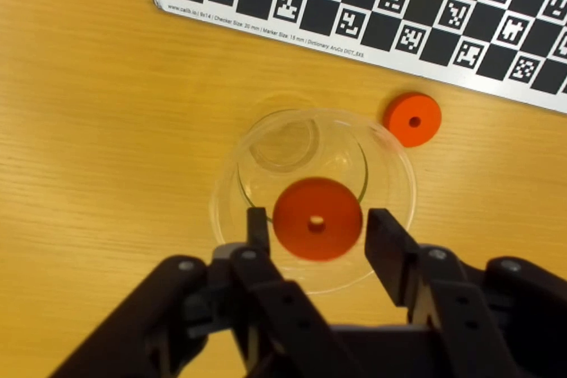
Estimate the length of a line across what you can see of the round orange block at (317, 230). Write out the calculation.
Actual span: about 3.6 cm
Endpoints: (317, 177), (317, 261)
Apparent span = 261 - 177 = 84 px
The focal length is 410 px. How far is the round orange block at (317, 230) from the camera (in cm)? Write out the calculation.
Depth = focal length * actual span / apparent span = 410 * 3.6 / 84 = 17.6 cm
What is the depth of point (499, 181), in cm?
30.8
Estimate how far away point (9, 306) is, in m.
0.337
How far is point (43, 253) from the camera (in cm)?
31.8
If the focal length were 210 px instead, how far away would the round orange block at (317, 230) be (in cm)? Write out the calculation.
Depth = focal length * actual span / apparent span = 210 * 3.6 / 84 = 9.0 cm
